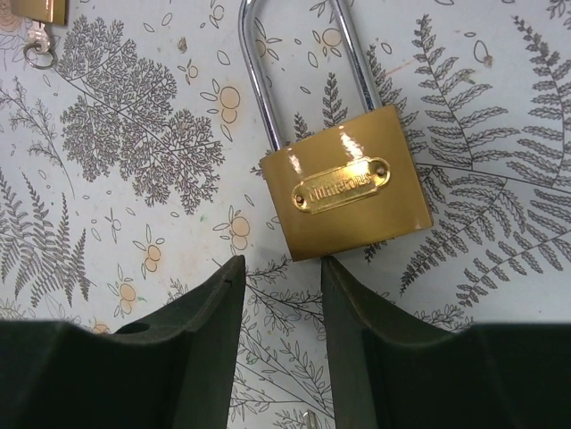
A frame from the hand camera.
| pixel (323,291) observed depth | 140 millimetres |
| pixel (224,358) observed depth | 101 millimetres |
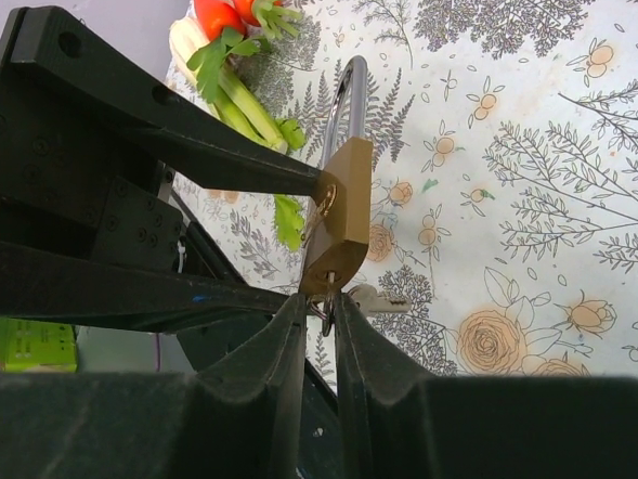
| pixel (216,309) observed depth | 181 millimetres |
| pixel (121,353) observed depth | 650 millimetres |
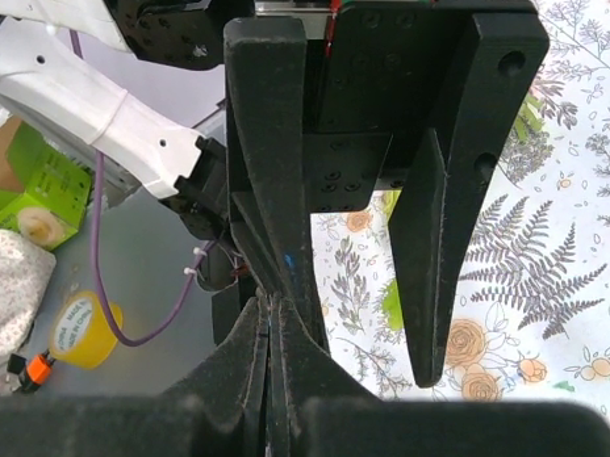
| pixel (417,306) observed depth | 189 millimetres |
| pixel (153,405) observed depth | 34 millimetres |
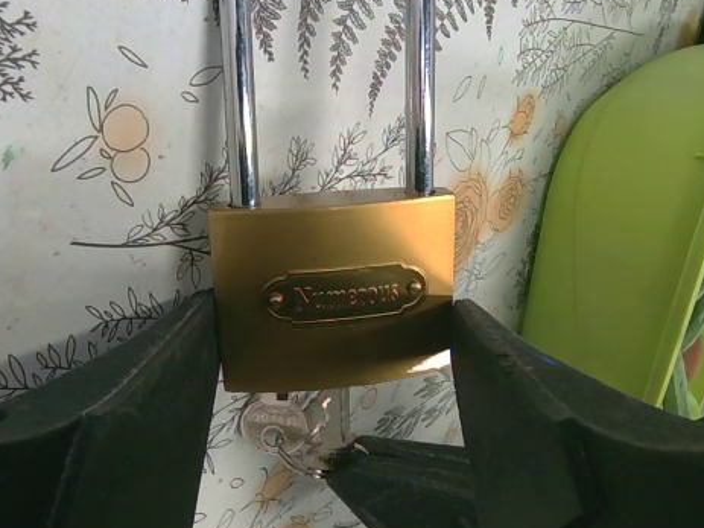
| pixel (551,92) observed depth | 266 millimetres |
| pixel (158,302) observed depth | 139 millimetres |
